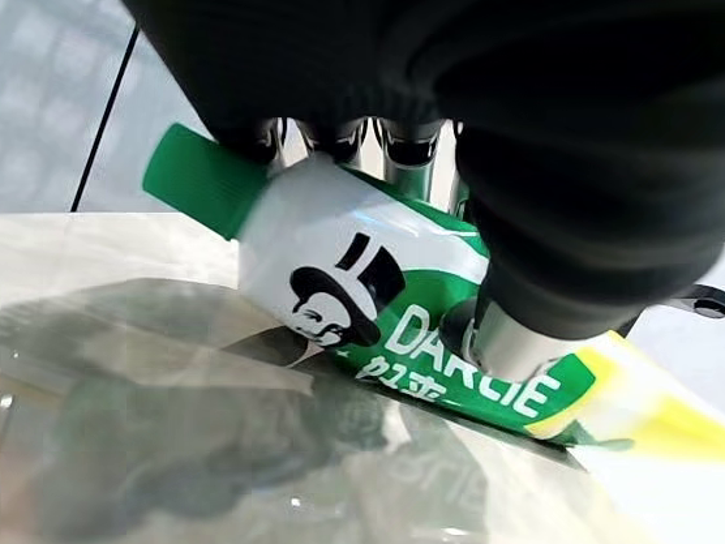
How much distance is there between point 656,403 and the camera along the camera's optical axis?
16.4 cm

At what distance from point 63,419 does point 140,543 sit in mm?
36

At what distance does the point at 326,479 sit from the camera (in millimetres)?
105

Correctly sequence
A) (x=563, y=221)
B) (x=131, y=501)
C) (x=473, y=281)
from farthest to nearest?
(x=473, y=281) > (x=131, y=501) > (x=563, y=221)

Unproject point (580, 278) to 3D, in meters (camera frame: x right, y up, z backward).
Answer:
(0.037, -0.001, -0.067)

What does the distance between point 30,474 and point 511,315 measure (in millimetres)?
100

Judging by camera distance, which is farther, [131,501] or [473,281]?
[473,281]

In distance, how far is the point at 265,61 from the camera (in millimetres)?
72

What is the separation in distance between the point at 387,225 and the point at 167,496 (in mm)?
86

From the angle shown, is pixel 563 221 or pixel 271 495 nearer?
pixel 563 221

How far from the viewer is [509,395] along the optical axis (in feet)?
0.48

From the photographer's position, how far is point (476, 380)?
0.453 feet

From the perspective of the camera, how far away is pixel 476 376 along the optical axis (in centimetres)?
13.7

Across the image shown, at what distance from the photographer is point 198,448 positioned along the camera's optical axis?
0.10 m

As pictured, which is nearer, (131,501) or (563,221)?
(563,221)

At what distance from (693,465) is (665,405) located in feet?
0.13

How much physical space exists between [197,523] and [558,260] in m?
0.08

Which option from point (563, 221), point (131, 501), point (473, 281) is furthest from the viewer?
point (473, 281)

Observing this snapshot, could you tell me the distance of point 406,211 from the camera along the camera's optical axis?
0.412 feet

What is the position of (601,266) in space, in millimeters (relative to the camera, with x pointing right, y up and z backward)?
(38, 1, -63)

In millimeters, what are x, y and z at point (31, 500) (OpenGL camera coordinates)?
(-58, -40, -73)

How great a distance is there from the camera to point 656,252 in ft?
0.19
